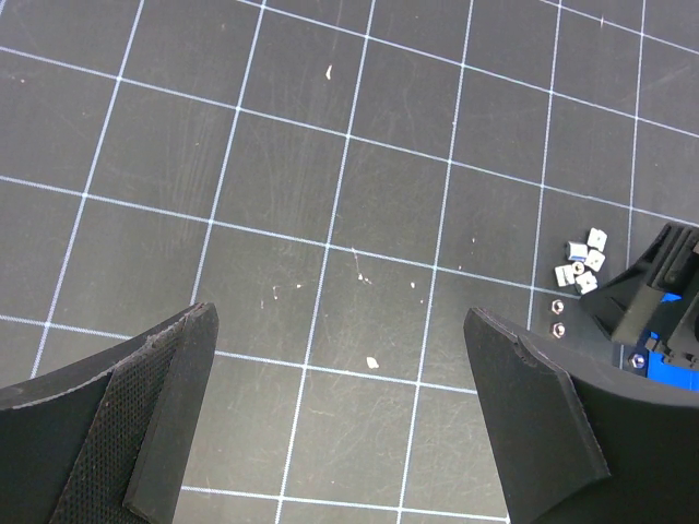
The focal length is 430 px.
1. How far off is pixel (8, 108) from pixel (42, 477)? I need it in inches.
approximately 15.9 in
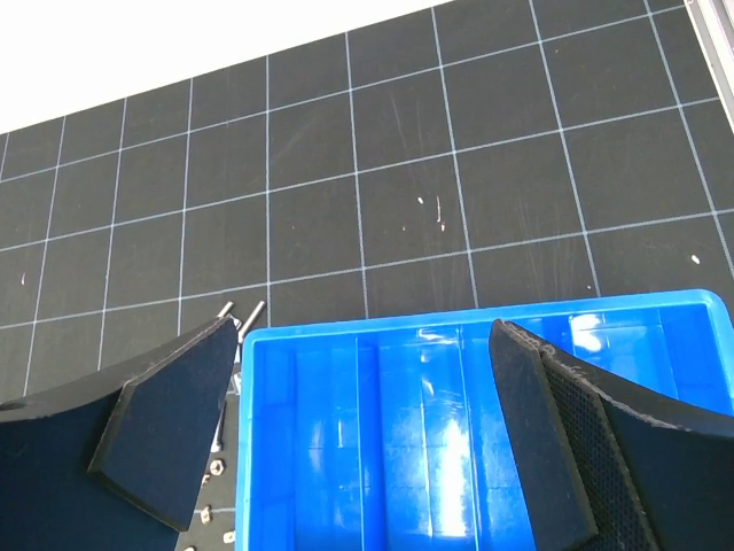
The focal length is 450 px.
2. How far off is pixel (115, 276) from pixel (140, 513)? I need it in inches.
approximately 20.2 in
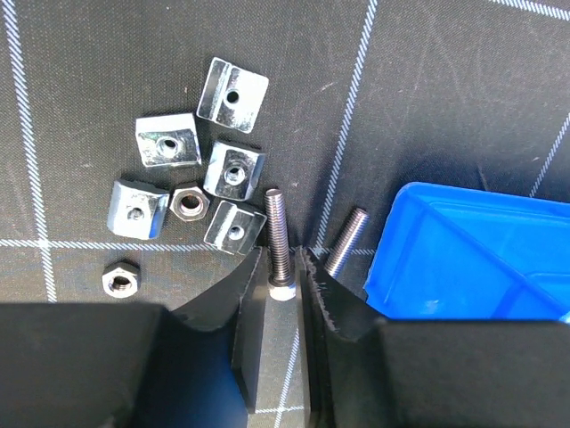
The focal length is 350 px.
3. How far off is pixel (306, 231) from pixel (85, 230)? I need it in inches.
approximately 3.4 in
